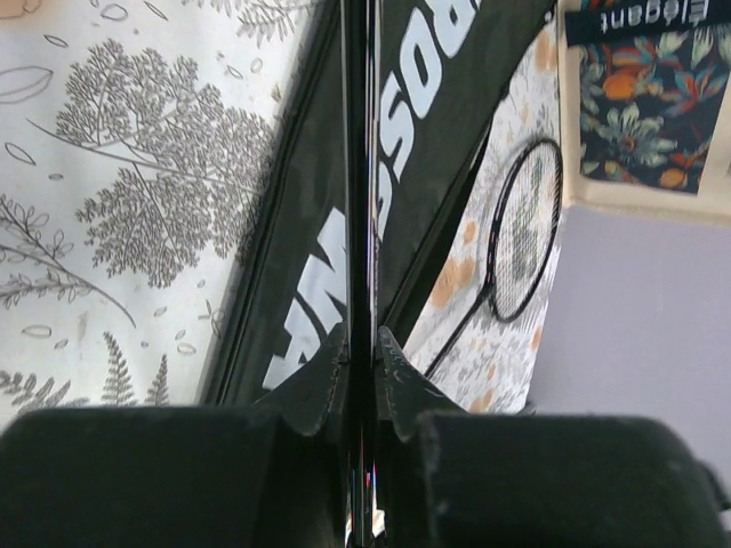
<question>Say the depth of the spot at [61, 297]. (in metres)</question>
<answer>The spot at [61, 297] sits about 0.155 m away.</answer>
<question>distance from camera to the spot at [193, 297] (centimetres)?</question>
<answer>It's roughly 19.7 cm from the lens.</answer>
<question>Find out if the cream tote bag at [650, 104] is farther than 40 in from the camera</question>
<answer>No.</answer>
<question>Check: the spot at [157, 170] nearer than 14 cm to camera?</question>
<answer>No.</answer>
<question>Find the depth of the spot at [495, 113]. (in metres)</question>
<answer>Roughly 0.395 m from the viewpoint.</answer>
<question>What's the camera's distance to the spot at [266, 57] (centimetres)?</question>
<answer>About 19.9 cm from the camera.</answer>
